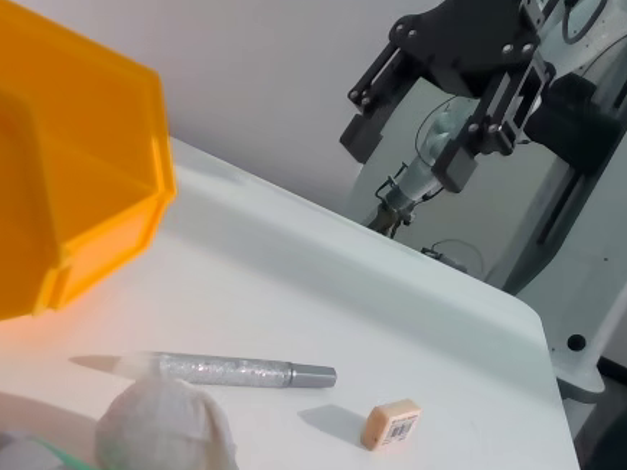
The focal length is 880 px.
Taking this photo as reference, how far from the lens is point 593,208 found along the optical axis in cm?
197.1

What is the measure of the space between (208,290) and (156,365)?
123mm

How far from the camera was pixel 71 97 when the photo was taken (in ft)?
1.642

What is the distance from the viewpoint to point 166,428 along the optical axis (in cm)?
34.7

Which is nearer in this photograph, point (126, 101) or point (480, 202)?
point (126, 101)

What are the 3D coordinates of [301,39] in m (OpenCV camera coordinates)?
(-0.011, -0.183, 0.820)

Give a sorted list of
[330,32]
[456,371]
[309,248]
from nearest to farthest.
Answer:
[456,371] → [309,248] → [330,32]

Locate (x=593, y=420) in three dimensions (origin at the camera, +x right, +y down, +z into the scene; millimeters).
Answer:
(788, 523, 2460)

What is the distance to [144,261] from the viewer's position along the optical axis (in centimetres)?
56.0

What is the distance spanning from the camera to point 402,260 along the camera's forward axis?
0.767 m

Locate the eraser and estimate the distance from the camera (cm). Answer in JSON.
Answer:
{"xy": [392, 423], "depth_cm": 46.3}

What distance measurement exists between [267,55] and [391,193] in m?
1.212

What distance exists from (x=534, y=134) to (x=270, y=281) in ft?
4.838

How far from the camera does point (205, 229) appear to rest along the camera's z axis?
2.123ft

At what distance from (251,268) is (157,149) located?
0.141m

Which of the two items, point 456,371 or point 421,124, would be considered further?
point 421,124

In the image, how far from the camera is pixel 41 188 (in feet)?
1.237

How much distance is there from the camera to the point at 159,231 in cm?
61.2
